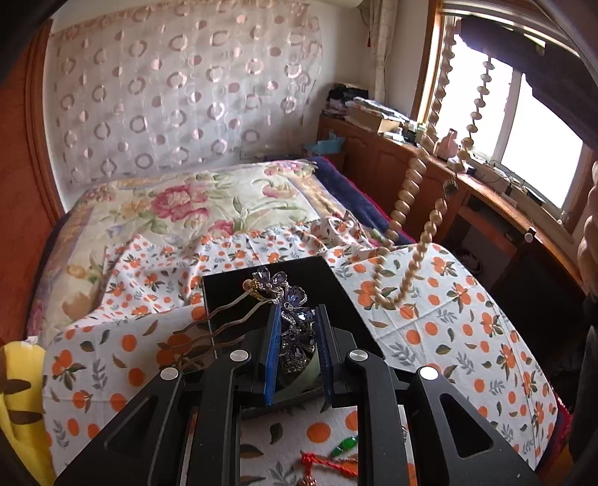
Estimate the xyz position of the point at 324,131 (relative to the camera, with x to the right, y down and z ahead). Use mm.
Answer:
(242, -1147, 1910)

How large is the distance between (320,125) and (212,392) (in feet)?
7.457

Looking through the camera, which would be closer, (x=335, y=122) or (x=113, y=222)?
(x=113, y=222)

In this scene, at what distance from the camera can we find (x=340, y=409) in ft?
0.582

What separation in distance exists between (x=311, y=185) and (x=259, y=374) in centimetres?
113.1

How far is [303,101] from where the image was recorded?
1720 millimetres

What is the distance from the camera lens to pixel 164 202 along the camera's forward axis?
86.4 centimetres

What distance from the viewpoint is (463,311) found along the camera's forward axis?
0.910 feet

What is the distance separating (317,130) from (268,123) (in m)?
0.503

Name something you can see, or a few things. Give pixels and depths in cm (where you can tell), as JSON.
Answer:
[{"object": "green bangle", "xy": [311, 370]}, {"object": "blue-flower hairpin", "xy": [287, 299], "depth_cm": 14.1}, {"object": "bedspread", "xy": [448, 318], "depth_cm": 26.6}, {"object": "box", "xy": [338, 284], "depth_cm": 22.1}]

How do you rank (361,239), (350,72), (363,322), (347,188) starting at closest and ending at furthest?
(363,322) < (361,239) < (347,188) < (350,72)

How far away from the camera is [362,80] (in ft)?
5.441

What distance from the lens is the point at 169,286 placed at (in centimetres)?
55.5

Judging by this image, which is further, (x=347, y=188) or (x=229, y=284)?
(x=347, y=188)

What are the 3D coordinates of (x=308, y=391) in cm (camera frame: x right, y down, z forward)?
(0.7, 9.6, 14.2)

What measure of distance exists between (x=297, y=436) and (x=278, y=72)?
2.102 m

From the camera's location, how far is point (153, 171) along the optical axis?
1.542 meters

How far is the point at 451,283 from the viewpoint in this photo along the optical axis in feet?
1.050
